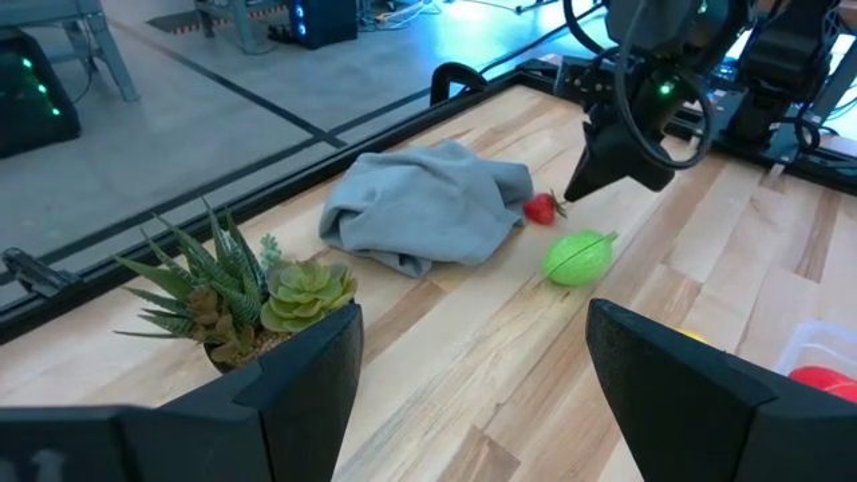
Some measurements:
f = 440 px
**How far is it from the potted plant at (243, 301) over to the grey cloth at (423, 206)?**
0.198 m

**will need to grip the grey cloth, how wide is it**
0.181 m

**Please work out how wide the green fruit at (579, 259) is.**
0.058 m

